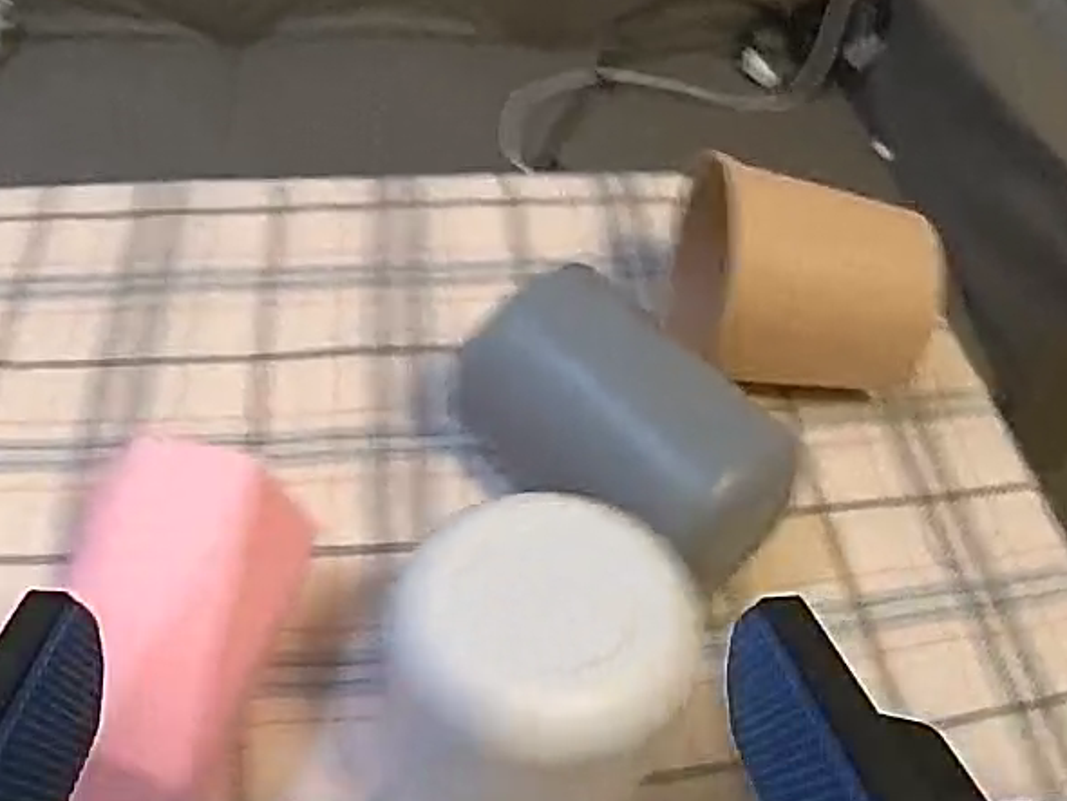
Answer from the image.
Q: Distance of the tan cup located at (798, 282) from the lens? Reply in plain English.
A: The range from the camera to the tan cup located at (798, 282) is 37.4 cm.
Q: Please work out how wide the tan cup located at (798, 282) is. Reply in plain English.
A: The tan cup located at (798, 282) has a width of 7.5 cm.
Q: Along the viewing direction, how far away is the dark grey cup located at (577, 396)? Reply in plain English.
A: Seen from the camera, the dark grey cup located at (577, 396) lies at a depth of 33.7 cm.
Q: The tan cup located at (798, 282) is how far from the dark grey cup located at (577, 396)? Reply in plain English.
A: Measured in 3D, the distance from the dark grey cup located at (577, 396) to the tan cup located at (798, 282) is 10.0 cm.
